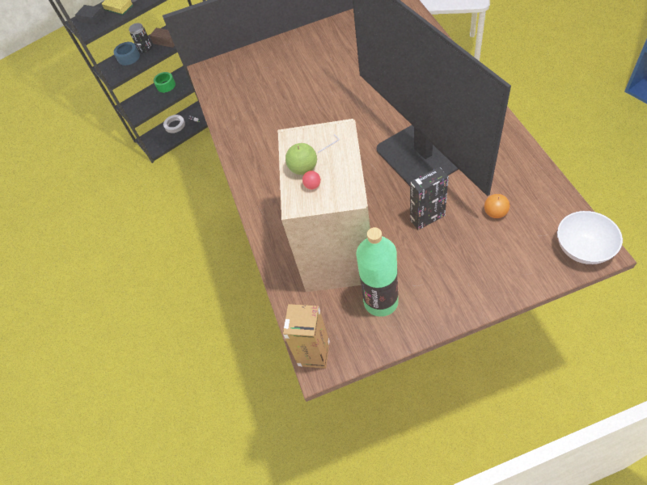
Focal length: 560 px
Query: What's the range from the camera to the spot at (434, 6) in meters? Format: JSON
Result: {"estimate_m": 2.60}
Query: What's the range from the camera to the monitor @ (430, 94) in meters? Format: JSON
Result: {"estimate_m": 1.38}
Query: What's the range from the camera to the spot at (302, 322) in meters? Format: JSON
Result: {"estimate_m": 1.19}
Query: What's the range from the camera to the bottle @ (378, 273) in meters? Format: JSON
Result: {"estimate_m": 1.21}
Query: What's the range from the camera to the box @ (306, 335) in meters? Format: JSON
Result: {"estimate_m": 1.17}
